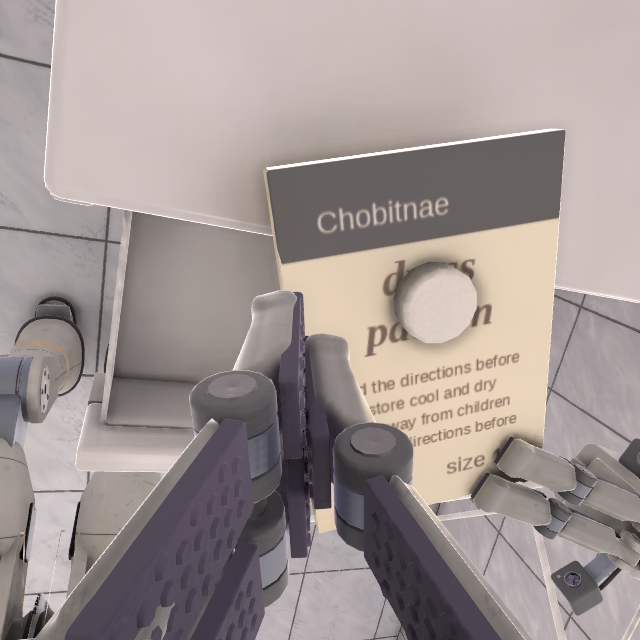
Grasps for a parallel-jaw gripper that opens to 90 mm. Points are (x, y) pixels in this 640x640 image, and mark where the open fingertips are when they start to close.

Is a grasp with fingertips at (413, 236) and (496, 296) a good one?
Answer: No

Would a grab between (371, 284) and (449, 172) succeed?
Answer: No

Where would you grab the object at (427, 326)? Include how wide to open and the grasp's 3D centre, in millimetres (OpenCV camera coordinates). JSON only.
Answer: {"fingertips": [[392, 347], [472, 248]], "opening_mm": 60, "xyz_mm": [54, -10, 248]}

